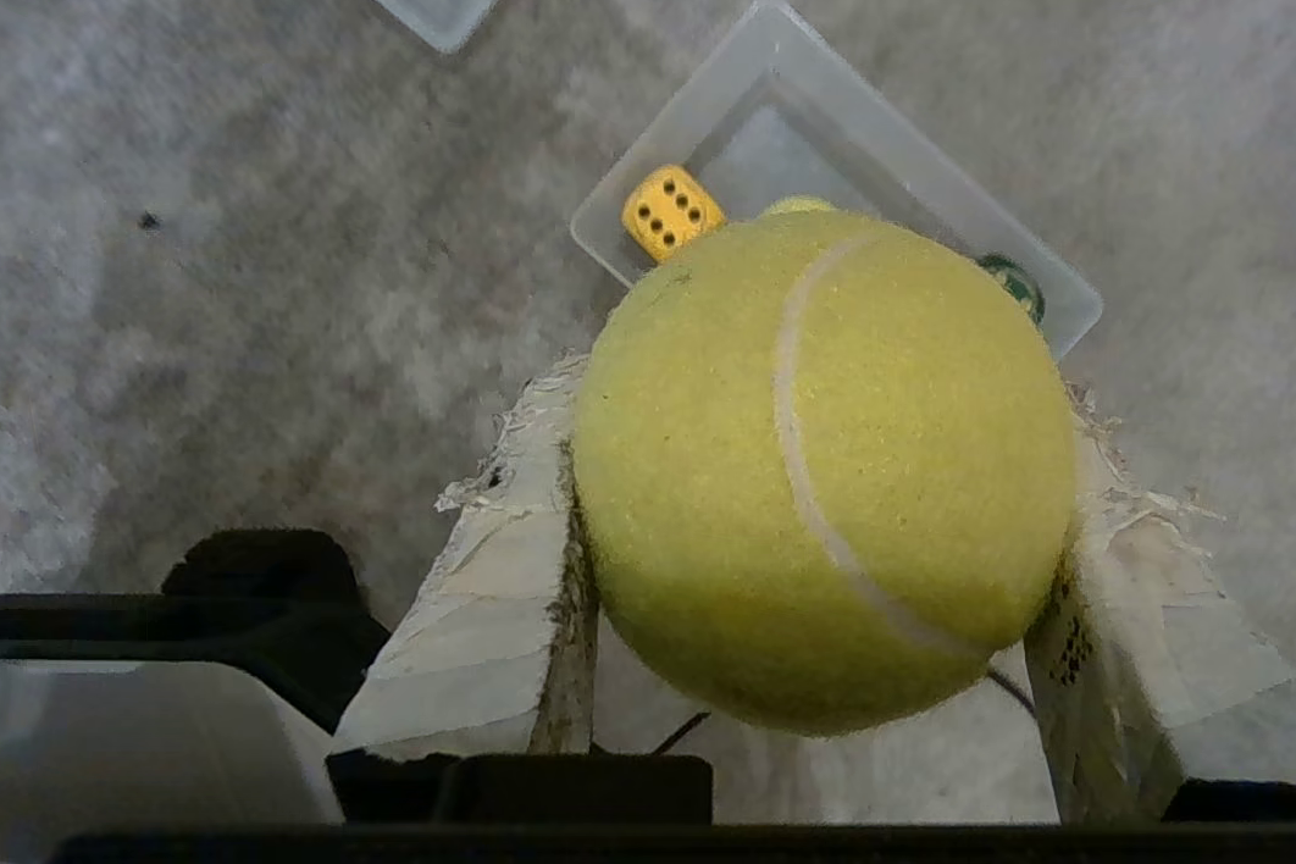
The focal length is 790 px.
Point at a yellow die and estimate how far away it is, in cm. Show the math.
Pixel: (674, 214)
Edges: (631, 235), (702, 188)
Size in pixels = √((702 − 631)² + (235 − 188)²) = 85 px
Actual size ≈ 5.2 cm
Distance from the camera = focal length × actual size ÷ size in pixels = 790 × 5.2 ÷ 85 = 48.3 cm
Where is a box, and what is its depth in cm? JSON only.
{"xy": [876, 145], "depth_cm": 49.6}
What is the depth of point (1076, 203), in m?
0.518
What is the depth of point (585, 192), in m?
0.532
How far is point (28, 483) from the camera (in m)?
0.571
